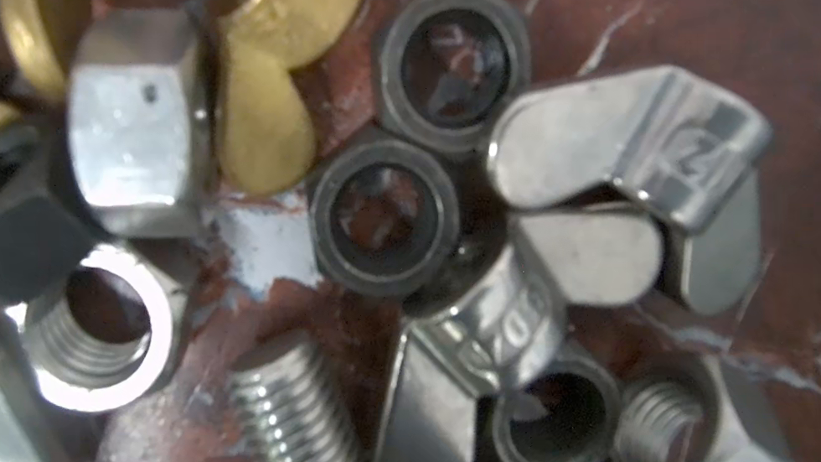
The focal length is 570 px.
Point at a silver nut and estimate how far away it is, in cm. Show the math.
Location: (136, 97)
Edges: (68, 123), (209, 123)
Span in pixels = 209 - 68 = 141 px
Physical span ≈ 1.5 cm
Depth = focal length * physical span / span in pixels = 570 * 1.5 / 141 = 6.1 cm
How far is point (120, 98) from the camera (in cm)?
6.0
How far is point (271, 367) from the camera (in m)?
0.078
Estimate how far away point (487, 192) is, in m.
0.079
